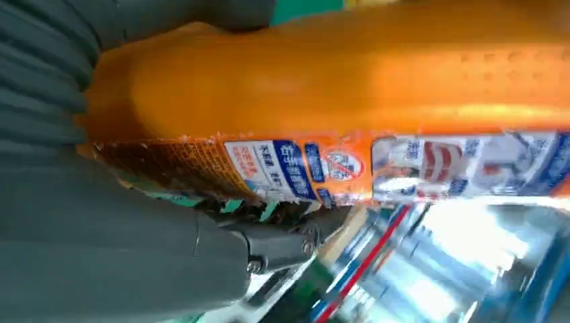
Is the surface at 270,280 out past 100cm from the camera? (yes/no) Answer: no
